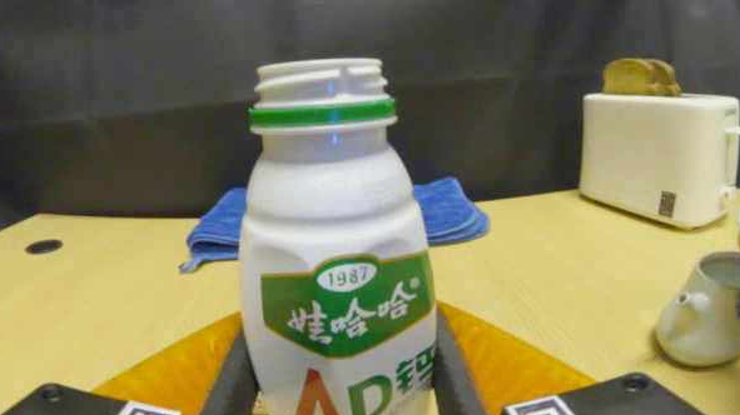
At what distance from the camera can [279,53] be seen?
1.628 feet

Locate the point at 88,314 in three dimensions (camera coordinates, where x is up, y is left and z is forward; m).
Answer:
(-0.136, 0.269, 0.313)

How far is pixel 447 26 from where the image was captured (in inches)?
20.12

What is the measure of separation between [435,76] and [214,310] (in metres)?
0.443

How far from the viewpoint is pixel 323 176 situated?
96 mm

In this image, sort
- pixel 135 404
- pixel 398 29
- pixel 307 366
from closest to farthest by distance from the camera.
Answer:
pixel 135 404
pixel 307 366
pixel 398 29

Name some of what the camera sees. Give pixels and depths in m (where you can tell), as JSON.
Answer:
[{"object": "table", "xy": [34, 305], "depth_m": 0.305}, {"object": "water bottle", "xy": [337, 268]}, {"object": "open teapot", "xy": [709, 293]}]

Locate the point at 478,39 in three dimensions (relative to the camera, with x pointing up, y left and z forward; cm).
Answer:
(27.2, -16.6, 52.3)

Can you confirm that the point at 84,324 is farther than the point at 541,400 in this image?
Yes

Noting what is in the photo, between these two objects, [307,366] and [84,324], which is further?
[84,324]

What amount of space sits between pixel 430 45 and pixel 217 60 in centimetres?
30.4

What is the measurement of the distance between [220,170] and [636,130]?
23.13 inches

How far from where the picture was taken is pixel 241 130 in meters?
0.532

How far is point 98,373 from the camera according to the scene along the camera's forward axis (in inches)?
9.26

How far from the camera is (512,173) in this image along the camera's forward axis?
0.607m

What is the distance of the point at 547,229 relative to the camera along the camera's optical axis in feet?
1.588

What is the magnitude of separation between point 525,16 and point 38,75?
79.9 cm

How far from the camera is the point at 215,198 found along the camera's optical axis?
57.1cm
